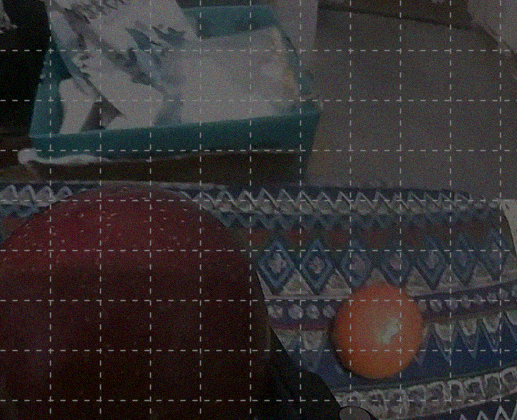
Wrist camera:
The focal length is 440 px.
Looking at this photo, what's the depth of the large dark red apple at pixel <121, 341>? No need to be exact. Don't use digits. three inches
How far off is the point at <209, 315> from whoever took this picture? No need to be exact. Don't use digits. three inches
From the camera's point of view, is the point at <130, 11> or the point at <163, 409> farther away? the point at <130, 11>
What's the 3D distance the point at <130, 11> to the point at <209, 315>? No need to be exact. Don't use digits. twenty-two inches
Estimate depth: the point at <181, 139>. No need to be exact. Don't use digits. nineteen inches
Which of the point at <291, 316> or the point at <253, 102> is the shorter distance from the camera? the point at <291, 316>
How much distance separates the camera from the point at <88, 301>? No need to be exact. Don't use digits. three inches
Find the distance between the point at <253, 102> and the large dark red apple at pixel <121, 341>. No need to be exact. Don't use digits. nineteen inches
